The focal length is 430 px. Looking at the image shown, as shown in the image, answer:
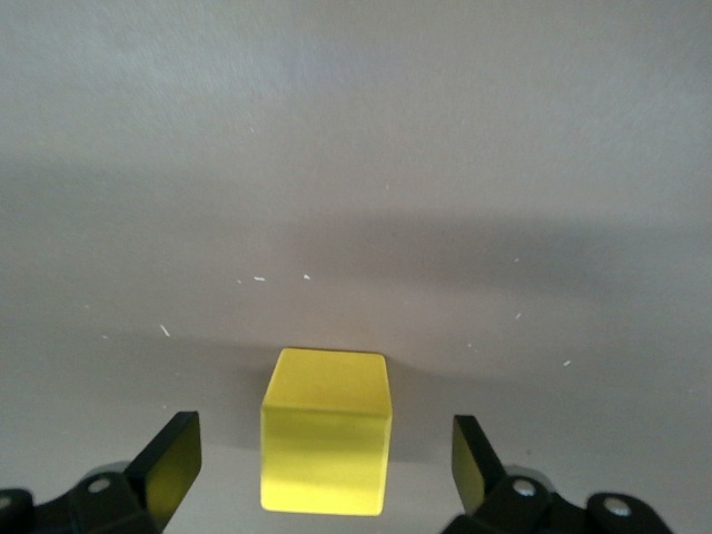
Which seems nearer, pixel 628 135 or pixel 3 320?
pixel 628 135

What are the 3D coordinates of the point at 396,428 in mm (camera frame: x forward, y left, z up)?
(220, -19, -82)

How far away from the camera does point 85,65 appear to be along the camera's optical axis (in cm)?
17.6

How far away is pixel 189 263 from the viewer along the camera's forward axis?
0.20 metres

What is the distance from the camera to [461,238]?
0.19 metres

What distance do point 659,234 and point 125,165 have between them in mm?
238

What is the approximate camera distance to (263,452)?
167mm

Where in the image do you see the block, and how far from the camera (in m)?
(326, 434), 0.164 m

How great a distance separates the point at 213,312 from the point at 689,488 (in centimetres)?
26.4

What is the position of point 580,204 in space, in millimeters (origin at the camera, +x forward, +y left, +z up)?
(188, -97, 28)

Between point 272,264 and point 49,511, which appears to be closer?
point 49,511

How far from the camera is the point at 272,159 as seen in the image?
0.607ft

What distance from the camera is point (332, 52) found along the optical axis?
173mm

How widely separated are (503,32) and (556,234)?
0.09 metres

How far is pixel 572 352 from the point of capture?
0.679 ft

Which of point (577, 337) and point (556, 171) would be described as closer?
point (556, 171)

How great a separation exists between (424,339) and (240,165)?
0.381 ft

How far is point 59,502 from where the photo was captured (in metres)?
0.10
